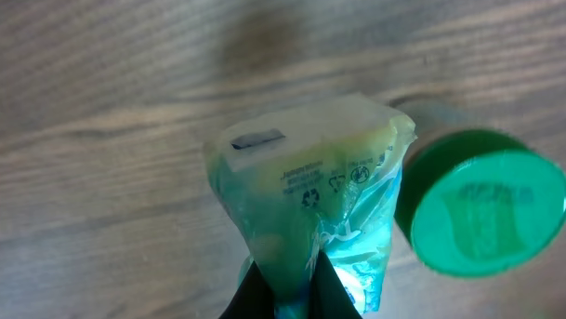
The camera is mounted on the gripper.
* **camera-nearest of the spot at pixel (65, 120) and the spot at pixel (279, 247):** The spot at pixel (279, 247)
* **the spot at pixel (322, 156) ↔ the spot at pixel (65, 120) distance:** 19.7 centimetres
* **the spot at pixel (322, 156) depth estimate:** 6.5 centimetres
